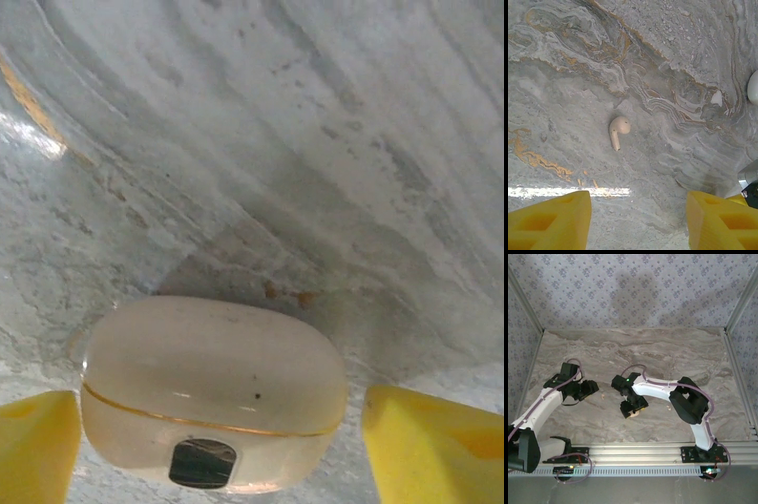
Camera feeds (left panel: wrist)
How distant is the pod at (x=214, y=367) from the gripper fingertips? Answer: The gap is 2.6 centimetres.
